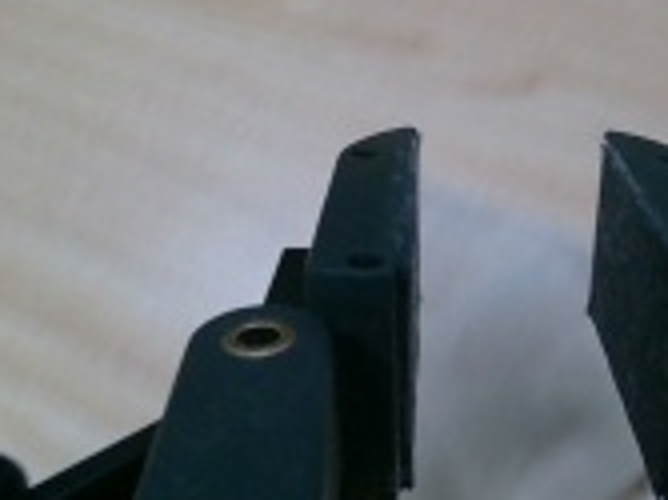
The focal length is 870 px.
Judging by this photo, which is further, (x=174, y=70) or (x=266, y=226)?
(x=174, y=70)

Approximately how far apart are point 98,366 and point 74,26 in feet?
0.348

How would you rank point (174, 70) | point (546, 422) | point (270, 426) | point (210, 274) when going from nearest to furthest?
point (270, 426), point (546, 422), point (210, 274), point (174, 70)

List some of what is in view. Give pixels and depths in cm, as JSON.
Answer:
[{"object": "sock", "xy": [502, 434], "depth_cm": 16.9}]

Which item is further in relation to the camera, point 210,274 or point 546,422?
point 210,274

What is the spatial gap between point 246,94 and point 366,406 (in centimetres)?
15.6

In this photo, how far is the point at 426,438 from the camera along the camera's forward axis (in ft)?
0.559

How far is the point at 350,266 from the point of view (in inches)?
3.14

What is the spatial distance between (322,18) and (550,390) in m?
0.122

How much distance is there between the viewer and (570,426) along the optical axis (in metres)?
0.168

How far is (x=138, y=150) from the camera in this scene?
218 mm

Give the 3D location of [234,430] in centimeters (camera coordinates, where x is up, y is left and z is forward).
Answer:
(-1.2, 0.7, 6.4)

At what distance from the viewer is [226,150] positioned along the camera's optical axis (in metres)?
0.215

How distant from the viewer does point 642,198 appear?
86 mm

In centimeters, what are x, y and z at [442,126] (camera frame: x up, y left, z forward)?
(3.1, -2.7, 21.4)

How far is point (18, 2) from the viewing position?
0.253 m

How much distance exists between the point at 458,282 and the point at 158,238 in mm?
68

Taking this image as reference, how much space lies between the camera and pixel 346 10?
24.0 centimetres
